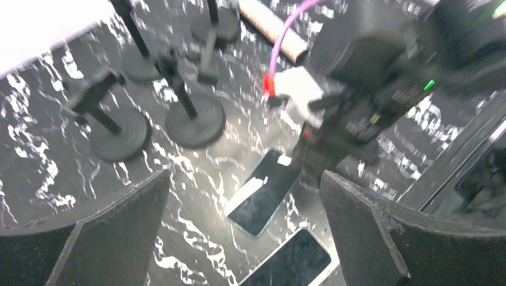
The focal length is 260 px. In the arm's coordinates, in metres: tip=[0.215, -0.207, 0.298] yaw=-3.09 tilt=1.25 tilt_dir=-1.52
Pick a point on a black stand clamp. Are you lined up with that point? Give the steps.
Black stand clamp: pixel (120, 135)
Where the gripper would land, going straight down: (246, 221)
Error right in the picture ≈ -0.230 m
Error up in the picture ≈ 0.147 m
Picture right, in the arm's axes = (cos(yaw), sin(yaw)) = (cos(-3.09), sin(-3.09)) = (-0.999, -0.052)
Picture up, in the arm's axes = (-sin(yaw), cos(yaw)) = (0.052, -0.999)
Move = error right × picture right + error up × picture up = -0.230 × (-0.999, -0.052) + 0.147 × (0.052, -0.999) = (0.237, -0.135) m
Target = tip + move = (0.215, -0.207) + (0.237, -0.135) = (0.452, -0.342) m
Length of the move = √(0.237² + (-0.135)²) = 0.273 m
Lined up (within 0.02 m)? 0.273 ≥ 0.02, so no
